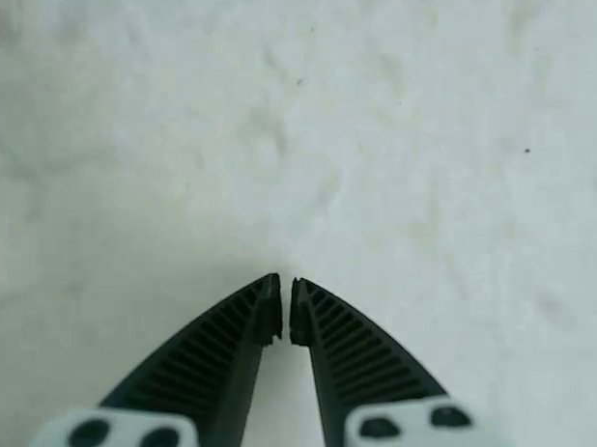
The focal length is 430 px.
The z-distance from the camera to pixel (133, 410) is 0.081 m.
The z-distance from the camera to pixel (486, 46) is 0.164 m.
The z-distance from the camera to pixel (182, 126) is 0.151 m.
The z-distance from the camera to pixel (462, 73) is 0.163 m.
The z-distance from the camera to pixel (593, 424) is 0.161 m.
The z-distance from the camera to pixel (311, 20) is 0.158 m.
